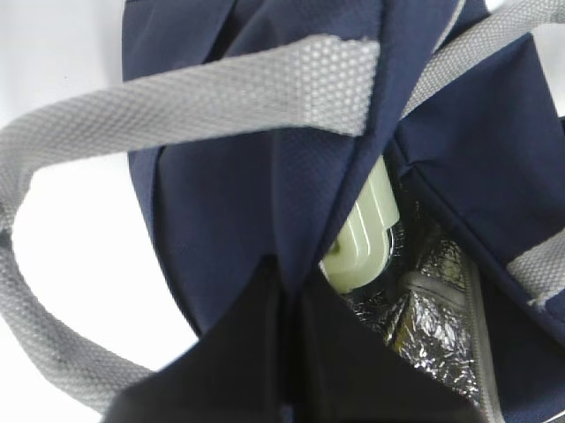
range to the point at (222,222):
14.1 centimetres
which farther the point at (424,388) vs the point at (27,330):
the point at (27,330)
depth reading for the point at (340,153):
10.1 centimetres
direct distance the point at (27,330)–the point at (177,362):
6.6 centimetres
further back: the point at (163,103) or the point at (177,362):
the point at (163,103)
